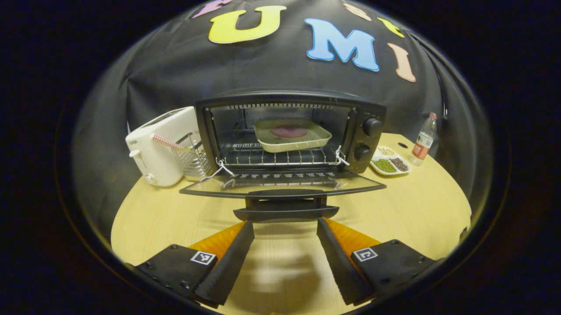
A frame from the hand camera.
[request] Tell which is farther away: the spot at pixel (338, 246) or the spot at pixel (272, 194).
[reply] the spot at pixel (272, 194)
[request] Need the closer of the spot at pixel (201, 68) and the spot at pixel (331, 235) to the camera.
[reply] the spot at pixel (331, 235)
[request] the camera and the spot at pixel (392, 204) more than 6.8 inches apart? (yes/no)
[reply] yes
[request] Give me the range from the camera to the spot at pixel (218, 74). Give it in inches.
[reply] roughly 16.0 inches
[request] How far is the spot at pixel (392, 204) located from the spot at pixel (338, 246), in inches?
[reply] roughly 9.9 inches
